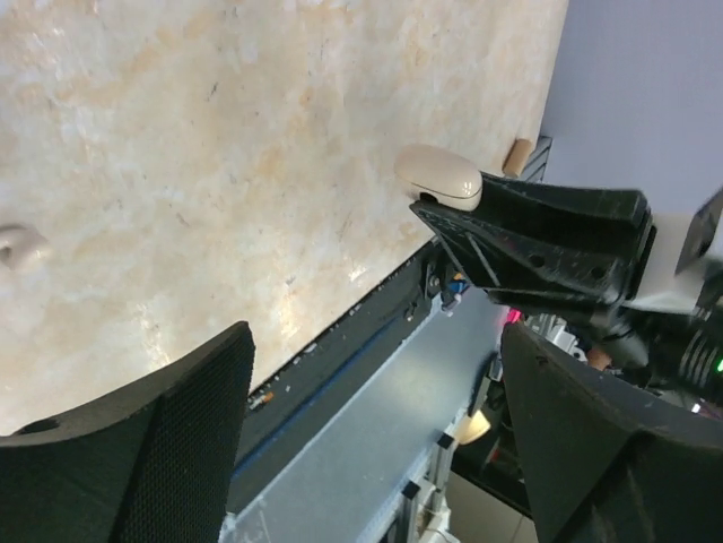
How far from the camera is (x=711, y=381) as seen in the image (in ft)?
0.890

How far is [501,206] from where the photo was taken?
0.986 feet

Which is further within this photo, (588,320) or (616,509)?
(588,320)

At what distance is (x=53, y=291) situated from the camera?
0.228 m

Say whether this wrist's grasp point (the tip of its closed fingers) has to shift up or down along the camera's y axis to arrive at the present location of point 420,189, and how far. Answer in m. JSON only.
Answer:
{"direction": "up", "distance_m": 0.067}

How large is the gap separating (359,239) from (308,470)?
0.257 meters

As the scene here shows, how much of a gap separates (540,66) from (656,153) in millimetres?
241

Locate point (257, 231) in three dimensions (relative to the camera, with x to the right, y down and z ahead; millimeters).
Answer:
(-68, -26, 323)

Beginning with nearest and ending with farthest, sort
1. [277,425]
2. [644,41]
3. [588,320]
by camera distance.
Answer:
[588,320] < [277,425] < [644,41]

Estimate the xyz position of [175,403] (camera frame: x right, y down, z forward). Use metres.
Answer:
(-0.034, 0.024, 0.091)

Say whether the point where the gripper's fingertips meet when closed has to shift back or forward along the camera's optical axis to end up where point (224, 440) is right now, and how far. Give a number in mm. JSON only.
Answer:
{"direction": "back", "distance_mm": 30}

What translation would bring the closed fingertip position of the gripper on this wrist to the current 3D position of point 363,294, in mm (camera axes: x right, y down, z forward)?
(-3, 3, 331)

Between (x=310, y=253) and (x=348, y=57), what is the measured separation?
14.5cm

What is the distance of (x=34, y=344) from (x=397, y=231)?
1.071 ft

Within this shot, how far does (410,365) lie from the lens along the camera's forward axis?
2.146 feet

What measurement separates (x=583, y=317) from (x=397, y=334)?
308 mm

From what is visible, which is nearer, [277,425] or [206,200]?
[206,200]

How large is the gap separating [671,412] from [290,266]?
0.308 meters

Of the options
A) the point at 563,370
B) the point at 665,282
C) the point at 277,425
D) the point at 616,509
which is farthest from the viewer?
the point at 277,425

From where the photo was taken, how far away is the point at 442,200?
11.15 inches

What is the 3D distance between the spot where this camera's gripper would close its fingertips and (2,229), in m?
0.163

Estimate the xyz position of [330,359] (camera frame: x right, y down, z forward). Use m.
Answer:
(-0.030, 0.084, 0.470)

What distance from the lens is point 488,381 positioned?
3.533 feet

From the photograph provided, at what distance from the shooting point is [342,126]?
35.4cm

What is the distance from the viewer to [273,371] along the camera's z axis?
1.322 ft

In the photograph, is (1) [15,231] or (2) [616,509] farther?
(1) [15,231]

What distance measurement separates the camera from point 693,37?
24.35 inches
